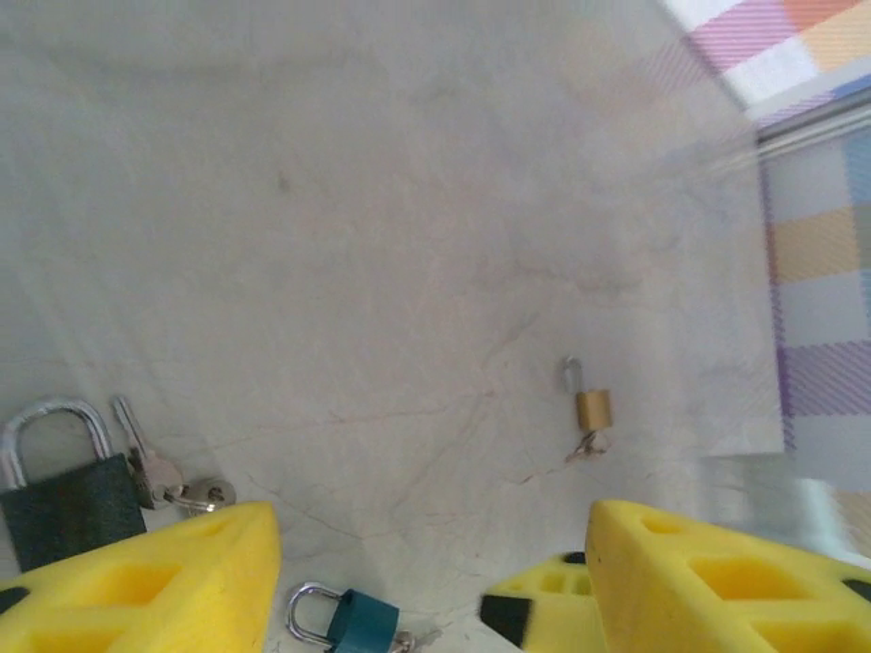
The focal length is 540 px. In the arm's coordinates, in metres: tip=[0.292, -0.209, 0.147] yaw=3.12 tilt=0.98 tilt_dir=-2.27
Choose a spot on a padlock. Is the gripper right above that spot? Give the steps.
Padlock: at (64, 516)
Going straight down, the gripper lands at: (181, 498)
Error right in the picture ~ -0.035 m
Error up in the picture ~ -0.003 m
Picture right, in the arm's axes = (cos(yaw), sin(yaw)) = (cos(3.12), sin(3.12)) = (-1.000, 0.022)
Picture up, in the arm's axes = (-sin(yaw), cos(yaw)) = (-0.022, -1.000)
Move = error right * picture right + error up * picture up = -0.035 * (-1.000, 0.022) + (-0.003) * (-0.022, -1.000) = (0.035, 0.002) m
New position = tip + move = (0.292, -0.209) + (0.035, 0.002) = (0.327, -0.207) m
Length of the move = sqrt(0.035**2 + 0.002**2) = 0.035 m
Lined up (within 0.02 m)? 0.035 >= 0.02, so no
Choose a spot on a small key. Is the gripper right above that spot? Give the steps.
Small key: at (155, 475)
Going straight down, the gripper lands at: (181, 498)
Error right in the picture ~ -0.009 m
Error up in the picture ~ 0.008 m
Picture right, in the arm's axes = (cos(yaw), sin(yaw)) = (cos(3.12), sin(3.12)) = (-1.000, 0.022)
Picture up, in the arm's axes = (-sin(yaw), cos(yaw)) = (-0.022, -1.000)
Move = error right * picture right + error up * picture up = -0.009 * (-1.000, 0.022) + 0.008 * (-0.022, -1.000) = (0.009, -0.008) m
New position = tip + move = (0.292, -0.209) + (0.009, -0.008) = (0.301, -0.217) m
Length of the move = sqrt(0.009**2 + (-0.008)**2) = 0.012 m
Lined up (within 0.02 m)? 0.012 < 0.02, so yes
